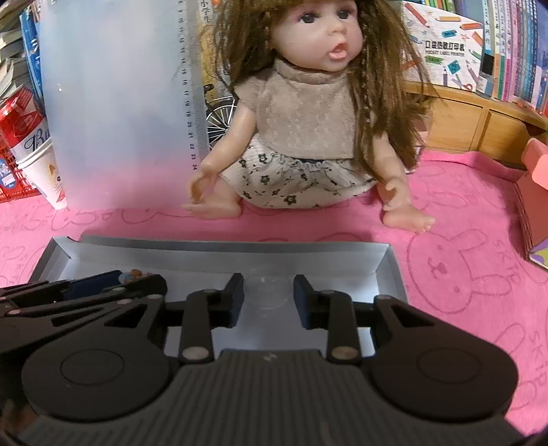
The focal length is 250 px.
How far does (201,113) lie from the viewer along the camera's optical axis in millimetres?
212

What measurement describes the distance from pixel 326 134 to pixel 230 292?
0.515 feet

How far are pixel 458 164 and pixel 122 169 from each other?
1.350 feet

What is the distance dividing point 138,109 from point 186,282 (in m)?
0.174

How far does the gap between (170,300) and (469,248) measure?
259 millimetres

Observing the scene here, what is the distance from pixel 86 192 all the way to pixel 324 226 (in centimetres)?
28.4

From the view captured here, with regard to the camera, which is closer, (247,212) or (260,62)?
(260,62)

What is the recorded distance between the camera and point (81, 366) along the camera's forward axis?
4.0cm

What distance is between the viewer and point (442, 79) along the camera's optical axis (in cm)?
21.7

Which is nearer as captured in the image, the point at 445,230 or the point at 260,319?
the point at 260,319

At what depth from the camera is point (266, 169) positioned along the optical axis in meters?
0.246

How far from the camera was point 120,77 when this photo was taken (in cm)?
19.9

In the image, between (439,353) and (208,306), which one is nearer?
(439,353)

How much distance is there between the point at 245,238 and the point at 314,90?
0.133 meters

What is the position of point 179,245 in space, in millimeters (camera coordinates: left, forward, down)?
(65, 175, 19)

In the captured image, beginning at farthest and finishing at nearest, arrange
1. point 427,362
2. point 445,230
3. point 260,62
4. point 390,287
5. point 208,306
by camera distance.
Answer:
point 445,230 → point 260,62 → point 390,287 → point 208,306 → point 427,362

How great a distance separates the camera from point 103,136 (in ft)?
0.758

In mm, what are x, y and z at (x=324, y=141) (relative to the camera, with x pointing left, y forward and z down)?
(-46, 207, -65)

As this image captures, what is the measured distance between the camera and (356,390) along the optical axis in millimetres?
42

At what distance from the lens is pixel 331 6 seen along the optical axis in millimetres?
121

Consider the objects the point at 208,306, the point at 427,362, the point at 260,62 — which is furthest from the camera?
the point at 260,62

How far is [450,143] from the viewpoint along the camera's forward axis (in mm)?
264

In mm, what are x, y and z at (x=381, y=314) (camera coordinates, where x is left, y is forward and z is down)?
(-36, 74, 31)
